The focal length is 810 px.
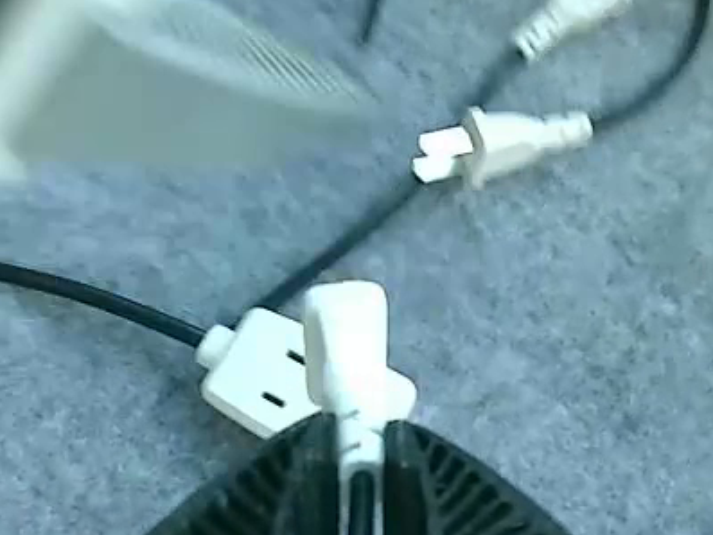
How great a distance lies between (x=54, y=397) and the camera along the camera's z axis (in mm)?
220

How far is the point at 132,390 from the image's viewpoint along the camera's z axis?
21.9 cm

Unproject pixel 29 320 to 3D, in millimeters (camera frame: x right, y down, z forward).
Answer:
(-88, 14, 226)

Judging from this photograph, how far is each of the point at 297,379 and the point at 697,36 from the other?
16.5cm

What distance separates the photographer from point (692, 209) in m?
0.230

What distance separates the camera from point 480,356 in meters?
0.218

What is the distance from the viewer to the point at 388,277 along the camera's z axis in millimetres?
227

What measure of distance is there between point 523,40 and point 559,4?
17 millimetres

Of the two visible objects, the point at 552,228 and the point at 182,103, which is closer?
the point at 182,103

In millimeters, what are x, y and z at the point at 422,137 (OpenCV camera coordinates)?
(18, -36, 224)

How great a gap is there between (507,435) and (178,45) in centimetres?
13.5

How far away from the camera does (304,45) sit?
0.252 m

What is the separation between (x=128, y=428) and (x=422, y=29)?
0.146 m

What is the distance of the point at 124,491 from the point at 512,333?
109 mm

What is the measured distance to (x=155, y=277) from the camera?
0.229 meters

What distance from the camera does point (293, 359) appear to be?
210mm

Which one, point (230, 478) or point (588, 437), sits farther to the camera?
point (588, 437)

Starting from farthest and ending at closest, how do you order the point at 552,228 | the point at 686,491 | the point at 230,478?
1. the point at 552,228
2. the point at 686,491
3. the point at 230,478

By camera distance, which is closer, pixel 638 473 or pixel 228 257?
pixel 638 473

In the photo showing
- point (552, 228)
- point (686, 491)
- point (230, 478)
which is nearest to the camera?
point (230, 478)

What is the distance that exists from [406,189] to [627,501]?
105mm

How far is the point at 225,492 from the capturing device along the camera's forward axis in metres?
0.105

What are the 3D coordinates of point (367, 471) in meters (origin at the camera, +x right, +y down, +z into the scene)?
(0.002, 0.031, 0.122)
